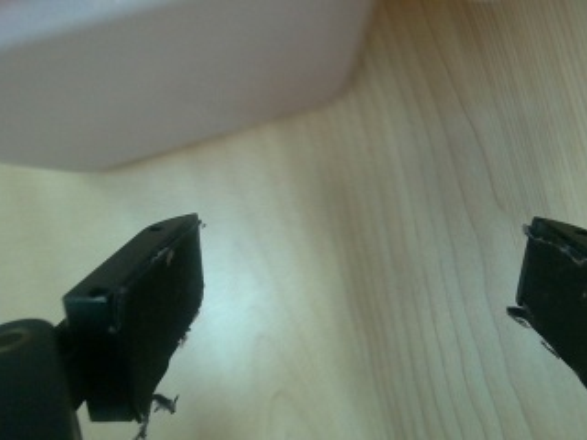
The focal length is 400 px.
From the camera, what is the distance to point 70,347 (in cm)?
6.5

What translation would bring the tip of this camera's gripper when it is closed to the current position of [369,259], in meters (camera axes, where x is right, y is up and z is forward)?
(0.021, -0.013, 0.083)

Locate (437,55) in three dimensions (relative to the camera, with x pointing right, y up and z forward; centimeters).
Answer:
(7.0, 8.0, 18.9)

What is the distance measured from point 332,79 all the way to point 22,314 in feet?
0.618

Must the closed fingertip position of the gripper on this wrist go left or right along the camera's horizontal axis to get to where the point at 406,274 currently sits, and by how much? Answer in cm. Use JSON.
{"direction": "right", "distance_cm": 3.9}

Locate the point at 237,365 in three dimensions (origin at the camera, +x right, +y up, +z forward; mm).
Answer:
(-27, -72, 200)

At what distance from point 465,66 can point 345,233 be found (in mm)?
100

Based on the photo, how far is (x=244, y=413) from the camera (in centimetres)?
20.1

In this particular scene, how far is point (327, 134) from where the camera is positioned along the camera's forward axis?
0.194 metres

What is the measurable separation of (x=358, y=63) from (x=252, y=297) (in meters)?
0.126

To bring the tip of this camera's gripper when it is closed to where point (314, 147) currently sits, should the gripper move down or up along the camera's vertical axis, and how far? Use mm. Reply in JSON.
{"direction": "up", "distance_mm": 42}

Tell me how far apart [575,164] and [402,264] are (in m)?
0.099

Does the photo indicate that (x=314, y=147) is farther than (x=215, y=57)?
Yes

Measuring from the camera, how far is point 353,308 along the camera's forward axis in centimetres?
19.6

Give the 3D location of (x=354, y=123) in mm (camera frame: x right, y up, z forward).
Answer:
(30, 47, 193)

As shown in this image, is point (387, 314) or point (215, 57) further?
point (387, 314)

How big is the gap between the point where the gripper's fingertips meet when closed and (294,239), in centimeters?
8.6

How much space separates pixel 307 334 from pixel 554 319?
13.2 cm

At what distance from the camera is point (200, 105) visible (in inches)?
5.87

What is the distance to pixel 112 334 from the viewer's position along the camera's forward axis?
6.4 centimetres

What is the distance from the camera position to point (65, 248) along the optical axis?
8.04 inches

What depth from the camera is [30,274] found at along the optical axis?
20.6 cm

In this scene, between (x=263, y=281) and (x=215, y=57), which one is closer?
(x=215, y=57)

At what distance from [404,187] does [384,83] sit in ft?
0.170

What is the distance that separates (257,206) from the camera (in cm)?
19.7
